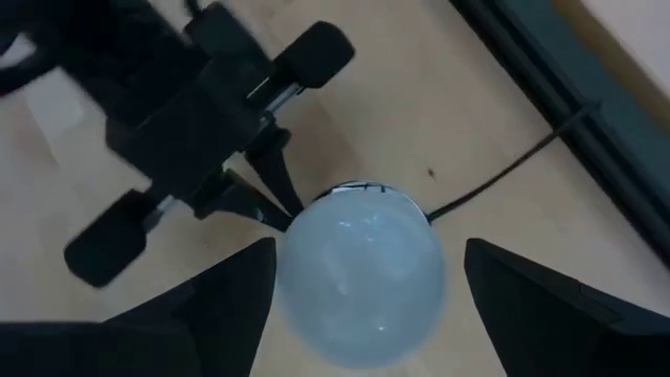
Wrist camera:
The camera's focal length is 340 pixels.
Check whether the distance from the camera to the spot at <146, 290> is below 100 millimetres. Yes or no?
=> No.
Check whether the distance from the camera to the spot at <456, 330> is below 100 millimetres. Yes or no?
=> No.
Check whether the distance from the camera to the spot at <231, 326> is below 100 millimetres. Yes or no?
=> Yes.
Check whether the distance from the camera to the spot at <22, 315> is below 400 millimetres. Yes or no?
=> Yes.
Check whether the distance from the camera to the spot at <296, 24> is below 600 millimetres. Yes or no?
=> Yes.
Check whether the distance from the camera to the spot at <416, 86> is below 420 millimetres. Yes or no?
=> Yes.
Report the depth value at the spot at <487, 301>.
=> Approximately 91 millimetres.
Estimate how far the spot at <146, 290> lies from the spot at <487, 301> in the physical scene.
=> I get 256 millimetres.
